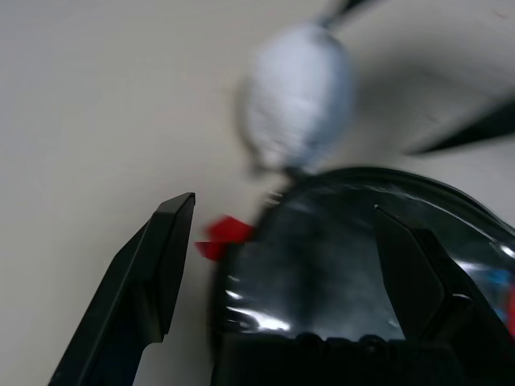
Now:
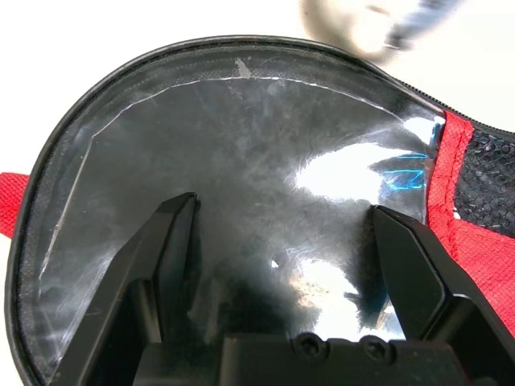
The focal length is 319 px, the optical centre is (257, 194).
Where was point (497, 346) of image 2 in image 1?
on the gripper
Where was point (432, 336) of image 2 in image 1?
on the gripper
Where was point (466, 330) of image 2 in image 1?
on the gripper
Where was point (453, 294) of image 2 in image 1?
on the gripper
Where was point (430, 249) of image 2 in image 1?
on the gripper
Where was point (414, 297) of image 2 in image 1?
on the gripper
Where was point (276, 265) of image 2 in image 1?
hidden
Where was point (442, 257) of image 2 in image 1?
on the gripper
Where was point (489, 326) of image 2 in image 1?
on the gripper
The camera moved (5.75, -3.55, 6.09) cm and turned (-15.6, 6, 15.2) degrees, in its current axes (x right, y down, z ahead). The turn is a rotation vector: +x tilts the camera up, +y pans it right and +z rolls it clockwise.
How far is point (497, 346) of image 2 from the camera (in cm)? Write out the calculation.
In image 1: it moves with the camera, so can't triangulate
Depth by eye ~ 6.7 cm
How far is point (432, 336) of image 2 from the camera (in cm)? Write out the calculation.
In image 1: it moves with the camera, so can't triangulate
Depth by eye ~ 8.3 cm
